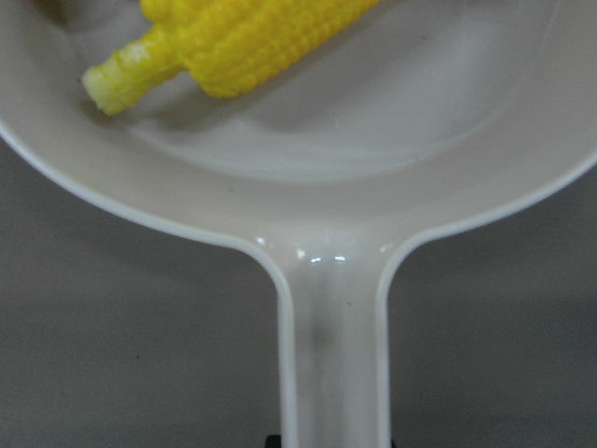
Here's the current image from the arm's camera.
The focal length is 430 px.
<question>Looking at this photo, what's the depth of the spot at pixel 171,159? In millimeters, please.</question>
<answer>Roughly 168 millimeters.</answer>
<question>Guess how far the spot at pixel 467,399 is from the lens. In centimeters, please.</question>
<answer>Close to 21.3 centimeters.</answer>
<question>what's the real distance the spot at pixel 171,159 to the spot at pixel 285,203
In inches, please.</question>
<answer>Straight line: 1.9 inches.</answer>
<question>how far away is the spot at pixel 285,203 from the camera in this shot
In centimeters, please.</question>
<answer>About 16.2 centimeters.</answer>
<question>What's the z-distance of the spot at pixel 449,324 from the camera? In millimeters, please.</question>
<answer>Around 202 millimeters.</answer>
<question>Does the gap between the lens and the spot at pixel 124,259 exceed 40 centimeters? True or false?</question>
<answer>false</answer>
